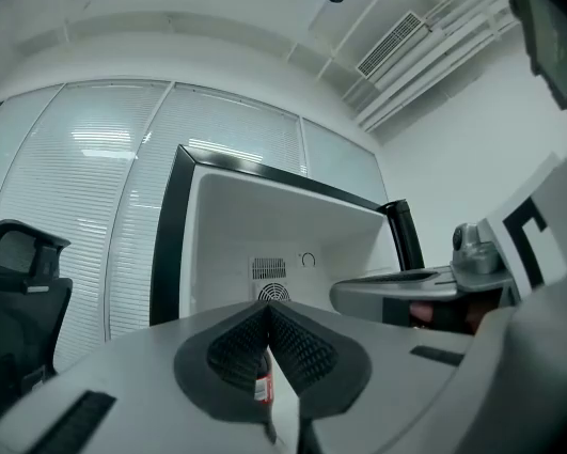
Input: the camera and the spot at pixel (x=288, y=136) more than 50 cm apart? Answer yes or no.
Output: Yes.
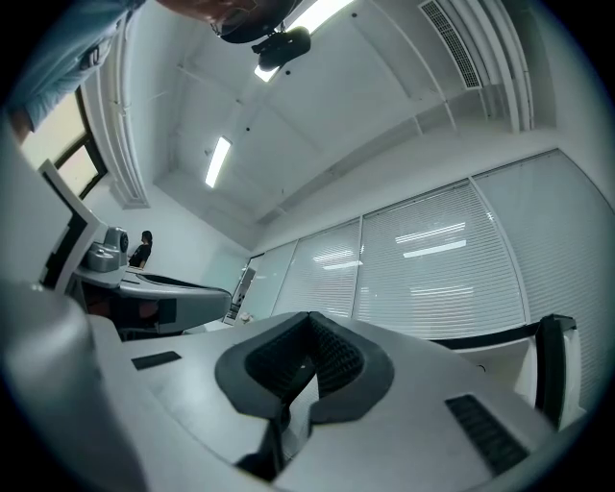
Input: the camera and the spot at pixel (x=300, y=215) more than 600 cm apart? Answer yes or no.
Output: No.
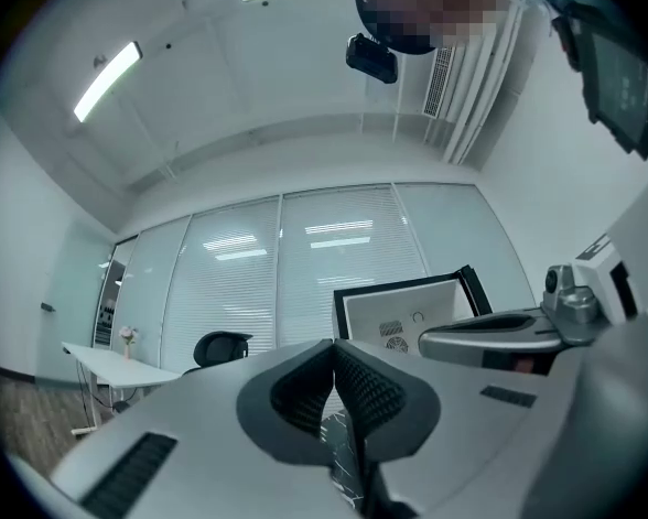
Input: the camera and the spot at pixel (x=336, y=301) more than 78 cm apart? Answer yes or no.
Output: No.
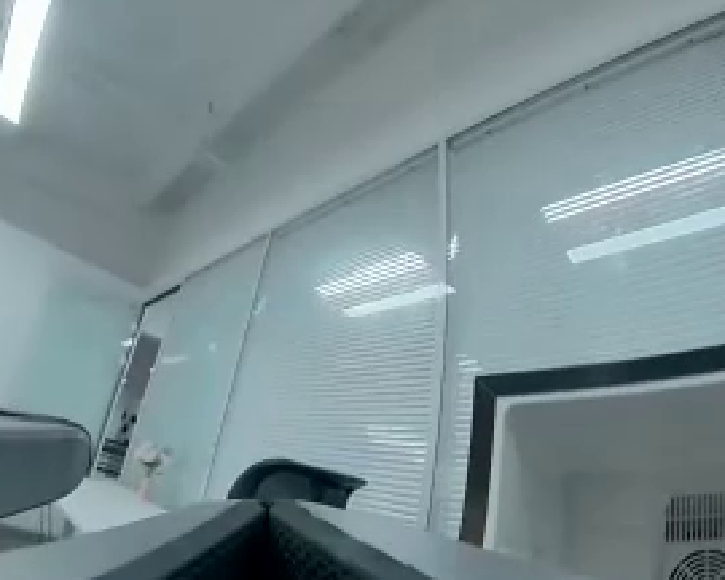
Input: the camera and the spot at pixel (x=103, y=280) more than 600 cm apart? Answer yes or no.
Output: No.
